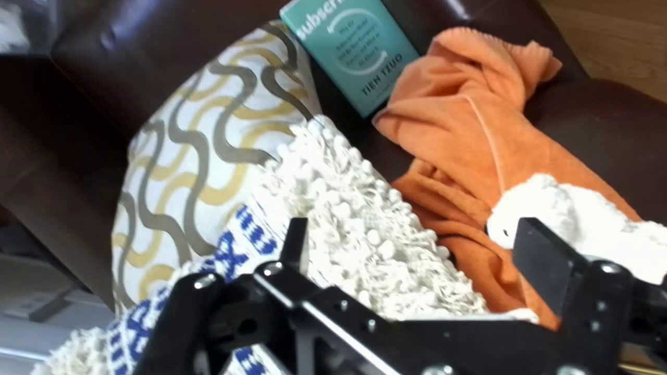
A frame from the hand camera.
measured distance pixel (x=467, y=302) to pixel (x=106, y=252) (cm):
60.0
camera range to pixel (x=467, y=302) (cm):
35.2
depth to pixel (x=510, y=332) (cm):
9.1
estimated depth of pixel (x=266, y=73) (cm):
58.4
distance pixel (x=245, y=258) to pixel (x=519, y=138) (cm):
32.6
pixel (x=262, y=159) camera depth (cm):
47.5
